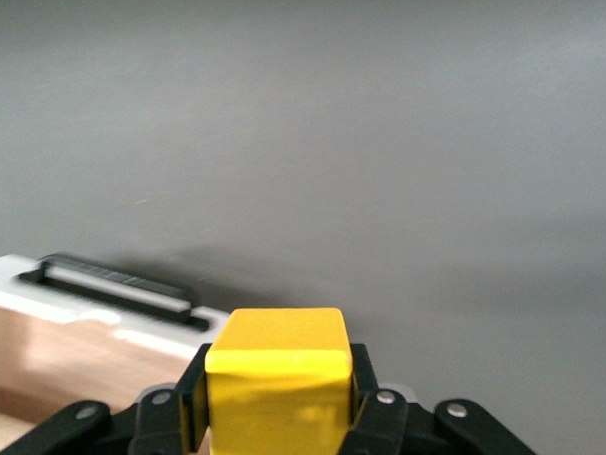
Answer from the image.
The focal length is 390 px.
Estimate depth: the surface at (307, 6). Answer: 43.1 centimetres
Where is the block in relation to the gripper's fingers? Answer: Between the two fingers.
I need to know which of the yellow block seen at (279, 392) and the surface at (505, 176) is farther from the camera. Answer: The surface at (505, 176)
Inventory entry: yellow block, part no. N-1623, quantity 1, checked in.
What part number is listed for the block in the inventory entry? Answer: N-1623
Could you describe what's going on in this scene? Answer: A black gripper holds a block in front of the camera at the bottom of the view. To the left is a white-edged, drawer-like object with a black handle and a wood-coloured interior. A plain grey surface fills most of the rest of the picture.
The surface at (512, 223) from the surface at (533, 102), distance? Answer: 13.7 centimetres
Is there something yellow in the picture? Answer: Yes, there is a bright yellow block near the bottom.
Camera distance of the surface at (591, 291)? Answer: 46.5 centimetres
